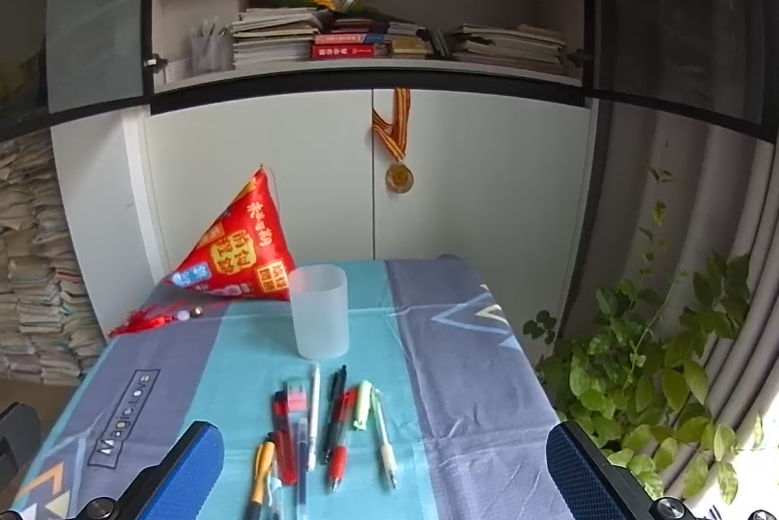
How far off is the leafy plant at (633, 385) from the frosted plastic cup at (306, 280)? Tell me briefly. Answer: ~58.2 centimetres
Can the hand, opened 20 centimetres, get around the frosted plastic cup? (yes/no) Answer: Yes.
What's the depth to the leafy plant at (633, 385)? Tell me briefly. Answer: It's about 60.0 centimetres away.
Length of the frosted plastic cup? Tell me briefly. Answer: It measures roughly 11.5 centimetres.
